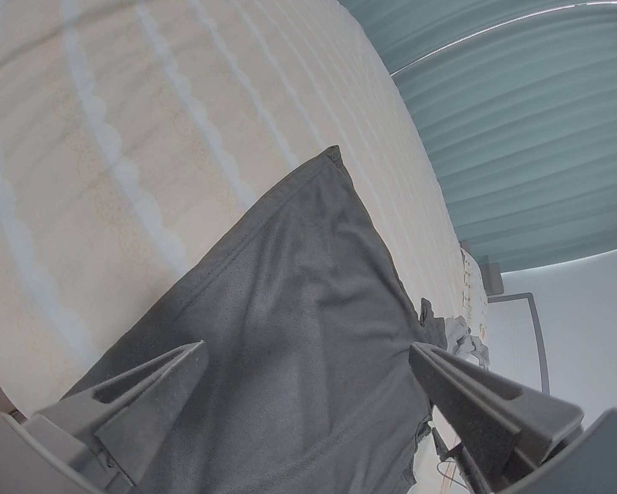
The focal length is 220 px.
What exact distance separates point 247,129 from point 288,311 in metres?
0.169

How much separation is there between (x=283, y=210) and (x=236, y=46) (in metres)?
0.208

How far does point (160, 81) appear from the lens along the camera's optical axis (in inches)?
5.03

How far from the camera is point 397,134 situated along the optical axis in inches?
24.45

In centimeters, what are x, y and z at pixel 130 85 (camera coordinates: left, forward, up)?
(13.2, 11.0, 11.8)

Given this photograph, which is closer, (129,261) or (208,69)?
(129,261)

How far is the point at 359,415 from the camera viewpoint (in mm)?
222

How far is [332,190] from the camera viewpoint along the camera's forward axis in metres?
0.251

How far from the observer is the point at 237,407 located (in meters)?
0.131

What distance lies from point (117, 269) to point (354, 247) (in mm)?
239

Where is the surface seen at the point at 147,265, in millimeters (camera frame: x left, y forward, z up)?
(96, 114, -12)

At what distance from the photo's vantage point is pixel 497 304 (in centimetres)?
121.8

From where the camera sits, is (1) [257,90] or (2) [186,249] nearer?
(2) [186,249]

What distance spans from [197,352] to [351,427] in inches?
8.72

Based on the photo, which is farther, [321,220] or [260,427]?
[321,220]

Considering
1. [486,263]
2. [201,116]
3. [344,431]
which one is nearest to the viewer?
[201,116]

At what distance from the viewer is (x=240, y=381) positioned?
0.454 feet

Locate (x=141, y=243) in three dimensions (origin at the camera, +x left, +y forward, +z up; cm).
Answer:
(10.0, 11.3, 0.2)

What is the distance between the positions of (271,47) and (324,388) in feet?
1.382

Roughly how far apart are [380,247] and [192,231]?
0.812 feet

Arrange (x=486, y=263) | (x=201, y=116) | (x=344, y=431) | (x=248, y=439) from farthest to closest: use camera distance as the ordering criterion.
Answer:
1. (x=486, y=263)
2. (x=344, y=431)
3. (x=201, y=116)
4. (x=248, y=439)

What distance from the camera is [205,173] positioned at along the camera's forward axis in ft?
0.498

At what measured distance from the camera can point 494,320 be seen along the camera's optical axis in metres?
1.137
